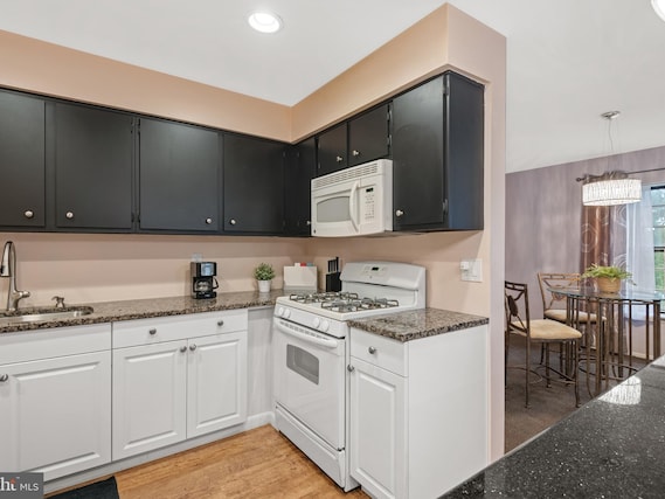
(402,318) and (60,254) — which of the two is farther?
(60,254)

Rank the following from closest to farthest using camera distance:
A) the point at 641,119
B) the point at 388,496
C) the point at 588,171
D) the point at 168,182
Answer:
the point at 388,496
the point at 168,182
the point at 641,119
the point at 588,171

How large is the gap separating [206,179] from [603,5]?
257 centimetres

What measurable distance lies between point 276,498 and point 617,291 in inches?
131

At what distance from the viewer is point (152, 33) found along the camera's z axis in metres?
2.08

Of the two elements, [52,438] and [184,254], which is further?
[184,254]

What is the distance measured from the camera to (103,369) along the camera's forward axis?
2004mm

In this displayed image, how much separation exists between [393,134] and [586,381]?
10.6 ft

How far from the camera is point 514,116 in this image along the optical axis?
10.5 feet

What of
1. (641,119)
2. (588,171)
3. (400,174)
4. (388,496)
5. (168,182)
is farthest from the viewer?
(588,171)

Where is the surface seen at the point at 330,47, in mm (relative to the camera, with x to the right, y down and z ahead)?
(-14, -1240, 2188)

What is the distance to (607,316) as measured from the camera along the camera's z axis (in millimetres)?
3165

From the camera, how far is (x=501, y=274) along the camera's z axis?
198 centimetres

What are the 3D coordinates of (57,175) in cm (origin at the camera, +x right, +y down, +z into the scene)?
(-167, -45, 218)

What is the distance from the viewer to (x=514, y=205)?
5429mm

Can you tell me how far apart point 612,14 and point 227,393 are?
3118mm

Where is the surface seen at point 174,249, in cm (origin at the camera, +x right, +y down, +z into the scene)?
(-125, 0, 283)

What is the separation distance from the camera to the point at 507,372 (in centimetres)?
377

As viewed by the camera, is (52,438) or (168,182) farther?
(168,182)

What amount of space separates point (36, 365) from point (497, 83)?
290cm

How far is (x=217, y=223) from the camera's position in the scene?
108 inches

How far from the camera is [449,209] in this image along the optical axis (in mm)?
1800

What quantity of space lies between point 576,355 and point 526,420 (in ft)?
3.04
